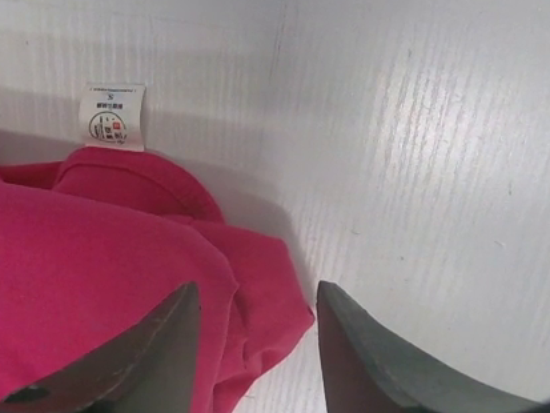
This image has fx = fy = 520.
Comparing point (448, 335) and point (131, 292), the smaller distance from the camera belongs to point (131, 292).
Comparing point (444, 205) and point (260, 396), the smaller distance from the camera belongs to point (444, 205).
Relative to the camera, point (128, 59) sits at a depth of 8.2 in.
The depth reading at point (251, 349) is 8.7 in.
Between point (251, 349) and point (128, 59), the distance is 5.1 in.
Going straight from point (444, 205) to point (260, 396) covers 5.2 in.
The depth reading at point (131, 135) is 8.5 in.
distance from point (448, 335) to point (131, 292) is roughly 5.7 in
